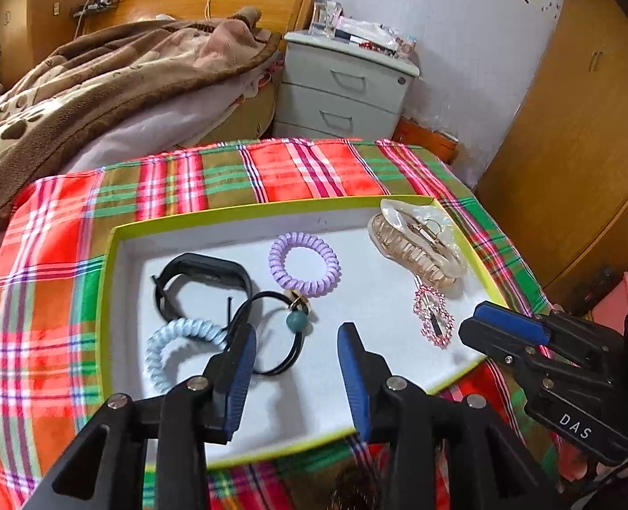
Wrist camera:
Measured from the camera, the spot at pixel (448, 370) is 17.3 cm away.
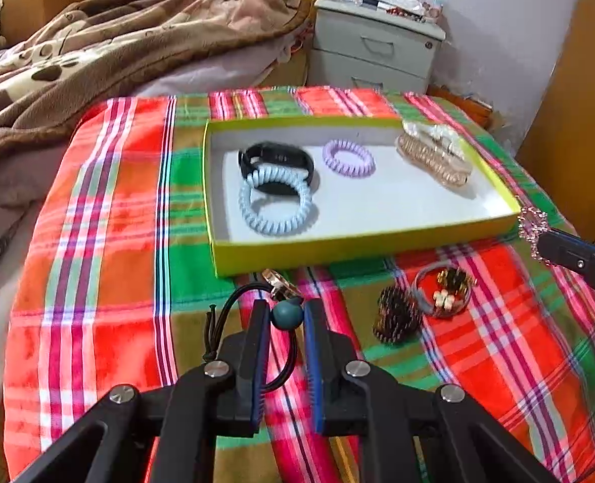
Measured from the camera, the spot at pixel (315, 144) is 30.4 cm away.
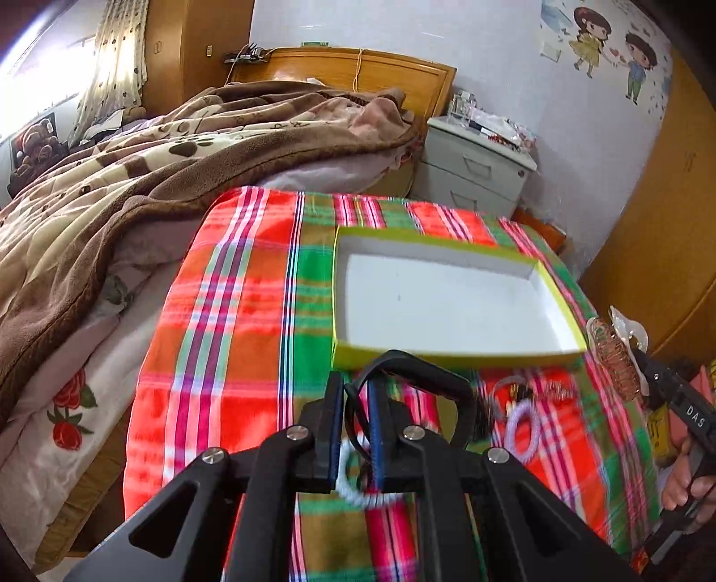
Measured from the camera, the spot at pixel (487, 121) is 79.7 cm away.
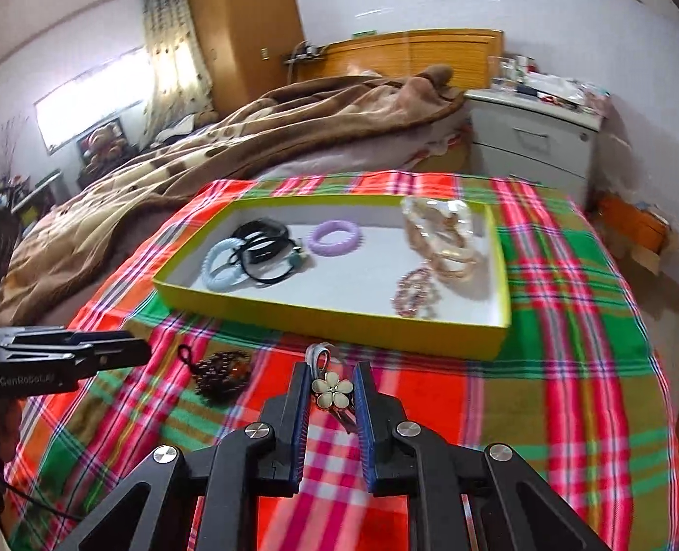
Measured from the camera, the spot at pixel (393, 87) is 95.8 cm away.
